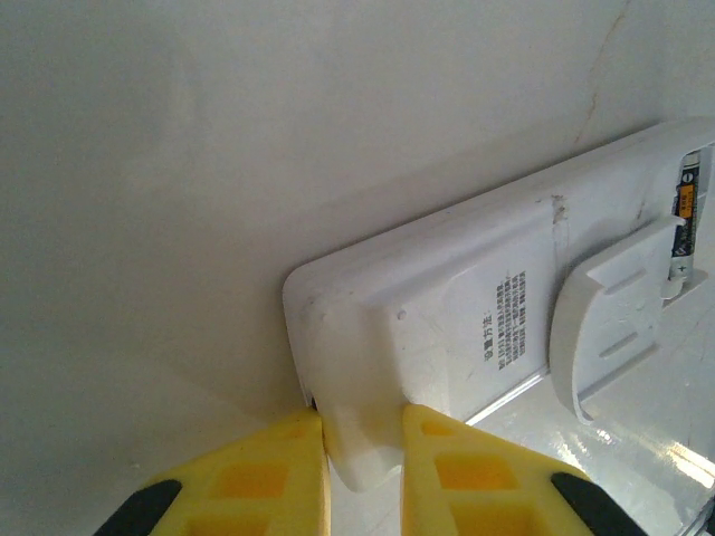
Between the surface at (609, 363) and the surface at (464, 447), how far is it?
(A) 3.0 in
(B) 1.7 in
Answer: (A) 3.0 in
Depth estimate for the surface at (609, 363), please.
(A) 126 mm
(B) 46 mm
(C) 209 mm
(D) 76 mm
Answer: (A) 126 mm
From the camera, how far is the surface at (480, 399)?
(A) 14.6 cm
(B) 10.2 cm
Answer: (B) 10.2 cm
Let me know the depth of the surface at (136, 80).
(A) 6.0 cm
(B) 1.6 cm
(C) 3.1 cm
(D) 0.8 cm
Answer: (A) 6.0 cm
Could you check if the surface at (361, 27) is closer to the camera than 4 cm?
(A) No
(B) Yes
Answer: (A) No
